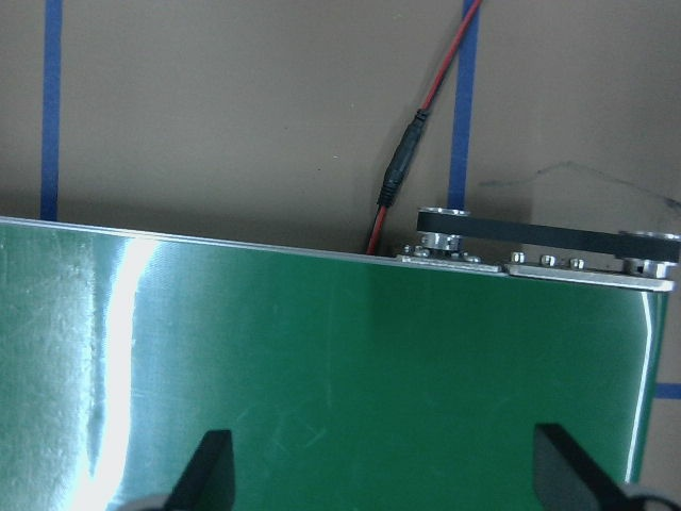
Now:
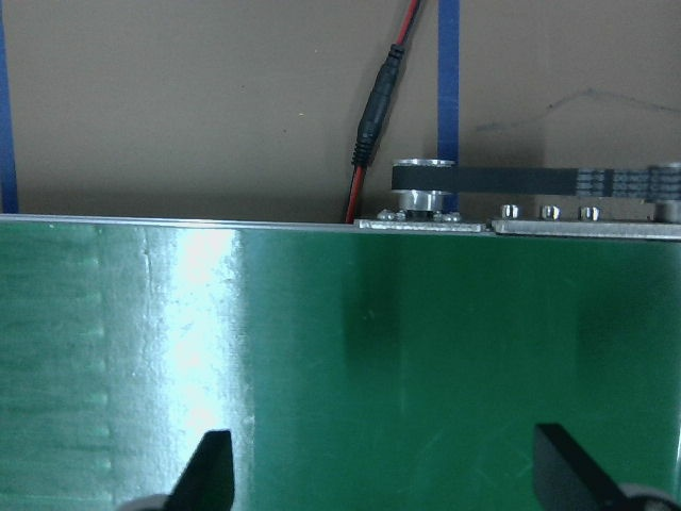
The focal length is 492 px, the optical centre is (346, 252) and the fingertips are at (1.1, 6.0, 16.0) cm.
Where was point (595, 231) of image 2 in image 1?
[583, 278]
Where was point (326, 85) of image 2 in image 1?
[359, 135]
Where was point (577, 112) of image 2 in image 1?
[559, 178]
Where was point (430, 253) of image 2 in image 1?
[456, 286]
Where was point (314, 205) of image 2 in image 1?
[342, 234]
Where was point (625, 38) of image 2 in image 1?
[598, 125]
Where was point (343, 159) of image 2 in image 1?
[369, 198]
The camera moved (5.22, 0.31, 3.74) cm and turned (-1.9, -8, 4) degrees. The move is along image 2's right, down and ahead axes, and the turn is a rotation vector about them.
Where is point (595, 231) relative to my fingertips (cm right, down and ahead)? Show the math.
Same point in image 1: (583, 278)
Lens distortion: small
Without the rotation = (583, 278) rotated by (1.9, 8, -4) degrees = (675, 243)
Disparity in x = 675 − 595 = 80 px
Pixels from centre = 675 − 346 = 329 px
Depth = (focal length × move right − pixels from centre × move ahead) ÷ disparity = (492 × 5.22 − 329 × 3.74) ÷ 80 = (2568.24 − 1230.46) ÷ 80 = 1337.78 ÷ 80 = 16.7 cm
Right of the camera = (x − centre x) × depth ÷ focal length = (595 − 346) × 16.7 ÷ 492 = 8.5 cm
Down from the camera = (y − centre y) × depth ÷ focal length = (231 − 252) × 16.7 ÷ 492 = -0.7 cm
Offset = (right, down, depth) − fingertips = (8.5, -0.7, 16.7) − (1.1, 6.0, 16.0) = (7.4, -6.7, 0.7) cm
Between the fingers? no
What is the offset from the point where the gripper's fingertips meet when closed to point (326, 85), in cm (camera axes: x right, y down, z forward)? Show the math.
Same point in image 1: (359, 135)
Lens distortion: small
Without the rotation = (359, 135) rotated by (1.9, 8, -4) degrees = (420, 113)
Disparity in x = 420 − 326 = 94 px
Pixels from centre = 420 − 346 = 74 px
Depth = (focal length × move right − pixels from centre × move ahead) ÷ disparity = (492 × 5.22 − 74 × 3.74) ÷ 94 = (2568.24 − 276.76) ÷ 94 = 2291.48 ÷ 94 = 24.4 cm
Right of the camera = (x − centre x) × depth ÷ focal length = (326 − 346) × 24.4 ÷ 492 = -1.0 cm
Down from the camera = (y − centre y) × depth ÷ focal length = (85 − 252) × 24.4 ÷ 492 = -8.3 cm
Offset = (right, down, depth) − fingertips = (-1.0, -8.3, 24.4) − (1.1, 6.0, 16.0) = (-2.1, -14.3, 8.4) cm
Between the fingers? no
